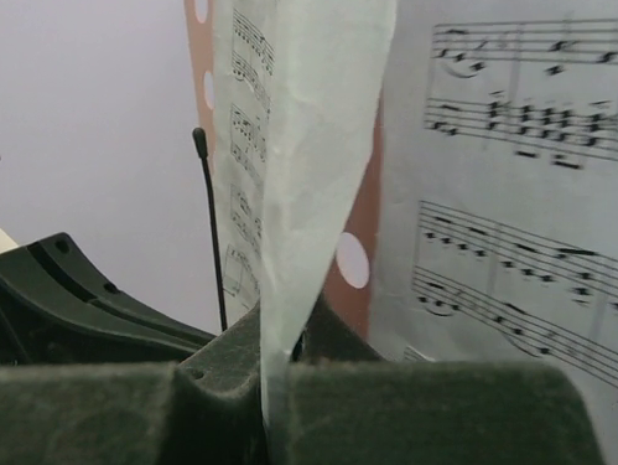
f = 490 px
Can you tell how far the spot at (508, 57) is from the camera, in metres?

0.101 metres from the camera.

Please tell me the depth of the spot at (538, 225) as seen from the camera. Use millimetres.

About 104 millimetres from the camera.

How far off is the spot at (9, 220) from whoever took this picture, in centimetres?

Around 62.0 centimetres.

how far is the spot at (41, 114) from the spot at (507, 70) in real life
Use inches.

Just about 24.4 inches.

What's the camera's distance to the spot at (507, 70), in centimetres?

Maybe 10.2 centimetres.

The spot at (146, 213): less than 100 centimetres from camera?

Yes.

